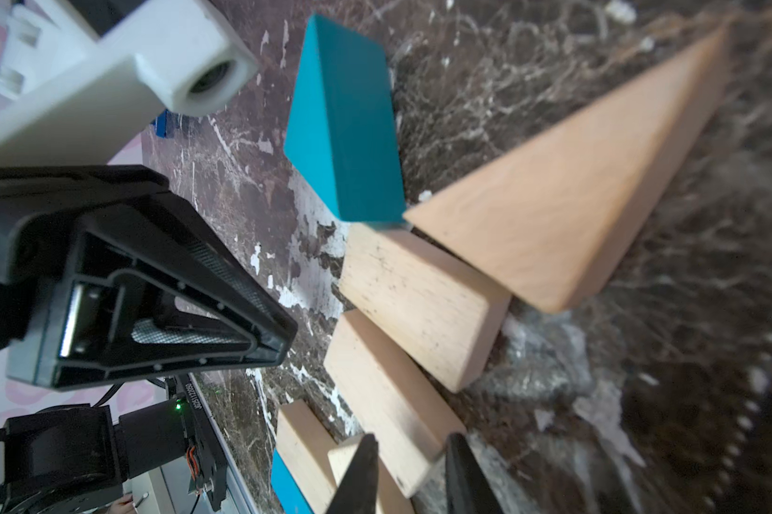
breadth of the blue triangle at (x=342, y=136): 3.5 cm
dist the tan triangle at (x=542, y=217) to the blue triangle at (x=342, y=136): 6.7 cm
